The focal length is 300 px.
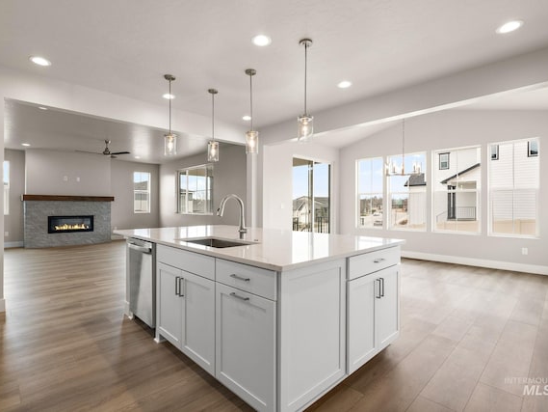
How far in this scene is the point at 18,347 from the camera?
7.79ft

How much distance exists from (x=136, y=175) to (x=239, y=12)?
8.81 m

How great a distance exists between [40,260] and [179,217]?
12.8 ft

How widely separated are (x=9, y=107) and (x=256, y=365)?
5.34m

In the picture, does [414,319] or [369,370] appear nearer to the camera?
[369,370]

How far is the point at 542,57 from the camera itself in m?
2.96

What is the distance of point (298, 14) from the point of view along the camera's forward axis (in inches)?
94.7

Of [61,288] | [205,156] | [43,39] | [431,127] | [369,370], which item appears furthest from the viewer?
[205,156]

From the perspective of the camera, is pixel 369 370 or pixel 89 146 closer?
pixel 369 370

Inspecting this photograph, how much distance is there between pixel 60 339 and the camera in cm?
254

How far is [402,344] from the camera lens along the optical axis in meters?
2.54

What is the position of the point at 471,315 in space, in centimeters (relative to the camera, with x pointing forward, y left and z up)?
(323, -207, -115)

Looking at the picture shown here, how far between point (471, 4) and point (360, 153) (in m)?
5.33

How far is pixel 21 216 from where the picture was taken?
25.8 ft

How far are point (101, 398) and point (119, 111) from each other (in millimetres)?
3549

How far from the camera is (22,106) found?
4.40 m

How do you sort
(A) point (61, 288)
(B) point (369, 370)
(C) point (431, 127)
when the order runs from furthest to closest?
1. (C) point (431, 127)
2. (A) point (61, 288)
3. (B) point (369, 370)

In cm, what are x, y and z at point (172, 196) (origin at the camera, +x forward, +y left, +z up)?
(974, 330, 31)

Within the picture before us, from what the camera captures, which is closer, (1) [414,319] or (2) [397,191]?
(1) [414,319]

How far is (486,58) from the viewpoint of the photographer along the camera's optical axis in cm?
313

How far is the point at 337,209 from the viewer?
792 cm

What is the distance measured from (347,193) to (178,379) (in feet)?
21.5

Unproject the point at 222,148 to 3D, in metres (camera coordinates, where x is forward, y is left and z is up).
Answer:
(7.35, 1.25, 1.41)
